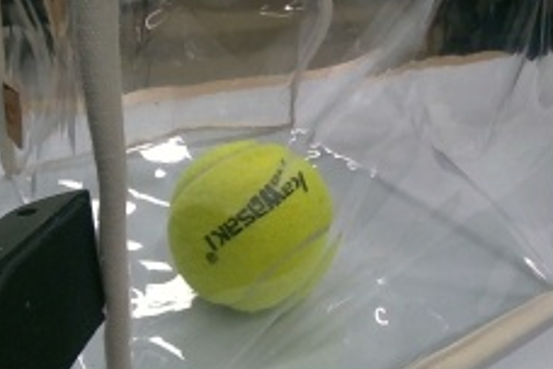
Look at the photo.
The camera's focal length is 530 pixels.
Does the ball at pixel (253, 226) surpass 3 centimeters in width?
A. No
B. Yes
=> B
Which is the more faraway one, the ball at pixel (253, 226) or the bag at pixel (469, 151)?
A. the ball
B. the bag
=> B
